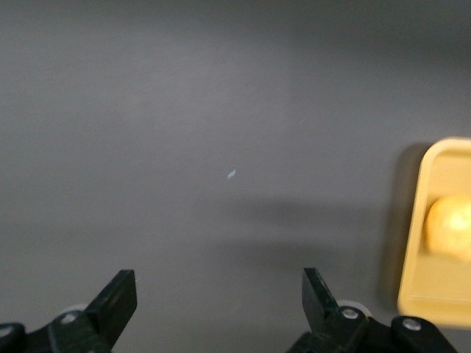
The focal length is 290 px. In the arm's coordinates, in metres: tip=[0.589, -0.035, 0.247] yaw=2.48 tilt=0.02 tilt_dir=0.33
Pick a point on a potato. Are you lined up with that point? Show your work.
Potato: pixel (449, 218)
Spot straight below the gripper: (232, 204)
Error right in the picture ≈ 0.284 m
Error up in the picture ≈ -0.017 m
Picture right, in the arm's axes = (cos(yaw), sin(yaw)) = (cos(2.48), sin(2.48)) = (-0.789, 0.614)
Picture up, in the arm's axes = (-sin(yaw), cos(yaw)) = (-0.614, -0.789)
Move = error right × picture right + error up × picture up = 0.284 × (-0.789, 0.614) + (-0.017) × (-0.614, -0.789) = (-0.214, 0.188) m
Target = tip + move = (0.589, -0.035) + (-0.214, 0.188) = (0.375, 0.153) m
Length of the move = √((-0.214)² + 0.188²) = 0.285 m
Lined up (within 0.02 m)? 0.285 ≥ 0.02, so no
